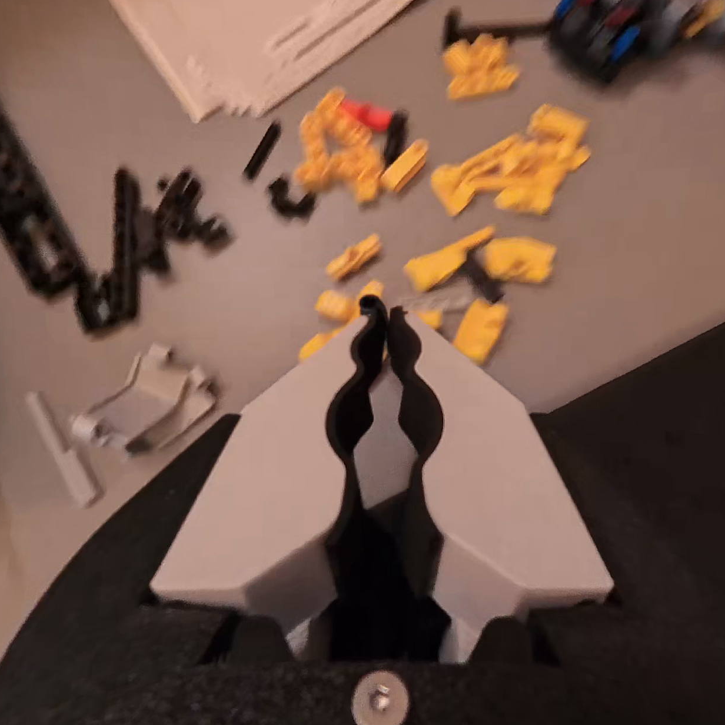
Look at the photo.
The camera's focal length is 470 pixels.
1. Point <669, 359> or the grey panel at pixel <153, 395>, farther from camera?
The grey panel at pixel <153, 395>, by depth.
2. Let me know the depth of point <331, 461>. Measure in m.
Looks like 0.085 m.
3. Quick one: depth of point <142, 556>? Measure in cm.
Point <142, 556> sits about 7.0 cm away.
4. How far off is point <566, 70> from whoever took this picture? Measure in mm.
About 221 mm.
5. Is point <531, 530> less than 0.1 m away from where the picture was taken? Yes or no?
Yes.
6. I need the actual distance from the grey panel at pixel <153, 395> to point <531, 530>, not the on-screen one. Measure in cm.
Straight line: 17.3 cm.
